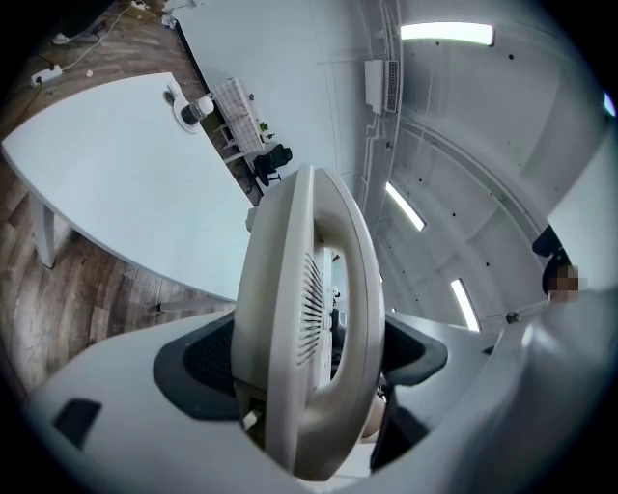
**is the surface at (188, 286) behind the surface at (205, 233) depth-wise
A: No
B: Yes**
A

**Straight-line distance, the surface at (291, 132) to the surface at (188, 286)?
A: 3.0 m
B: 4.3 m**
A

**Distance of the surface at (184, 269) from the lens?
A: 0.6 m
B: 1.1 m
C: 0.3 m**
C

